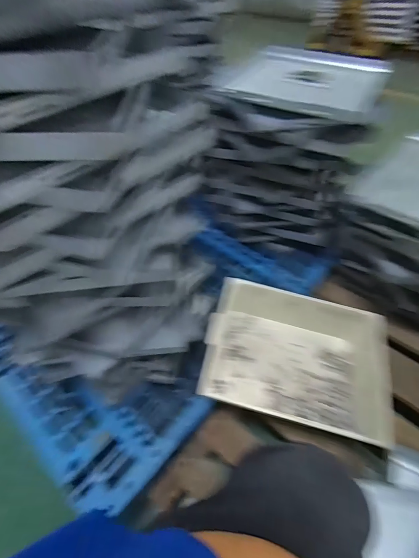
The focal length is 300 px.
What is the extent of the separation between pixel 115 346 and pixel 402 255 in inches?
24.15

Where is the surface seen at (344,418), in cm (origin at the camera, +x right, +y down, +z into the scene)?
(29.6, 30.6, 65.7)

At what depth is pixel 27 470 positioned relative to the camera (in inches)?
29.37

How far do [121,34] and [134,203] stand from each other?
19.1 centimetres

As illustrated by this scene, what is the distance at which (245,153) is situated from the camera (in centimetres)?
72.6

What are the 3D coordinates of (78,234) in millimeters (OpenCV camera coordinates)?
(-168, -57, 384)

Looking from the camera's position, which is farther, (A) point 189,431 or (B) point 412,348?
(B) point 412,348

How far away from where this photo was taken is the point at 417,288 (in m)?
0.640

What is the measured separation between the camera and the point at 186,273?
59.7 cm

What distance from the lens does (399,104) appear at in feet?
2.961

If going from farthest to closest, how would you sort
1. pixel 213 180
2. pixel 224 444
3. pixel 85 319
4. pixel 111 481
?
pixel 213 180, pixel 224 444, pixel 111 481, pixel 85 319

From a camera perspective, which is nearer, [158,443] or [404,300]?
[158,443]

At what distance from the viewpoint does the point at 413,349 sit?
815 mm

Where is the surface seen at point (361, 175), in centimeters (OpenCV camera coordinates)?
(34.6, -23.7, 68.3)

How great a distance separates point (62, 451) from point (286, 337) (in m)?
0.550

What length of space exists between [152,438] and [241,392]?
0.213 m

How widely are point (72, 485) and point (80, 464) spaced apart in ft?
0.126

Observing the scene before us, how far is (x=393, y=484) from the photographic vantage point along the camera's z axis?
1.380ft

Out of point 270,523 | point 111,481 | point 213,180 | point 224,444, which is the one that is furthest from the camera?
point 213,180

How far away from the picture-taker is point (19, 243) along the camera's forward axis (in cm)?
33.2

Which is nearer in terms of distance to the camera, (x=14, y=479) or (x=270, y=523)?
(x=270, y=523)

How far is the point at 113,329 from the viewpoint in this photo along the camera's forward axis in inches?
21.45

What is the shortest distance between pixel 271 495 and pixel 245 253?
2.186ft
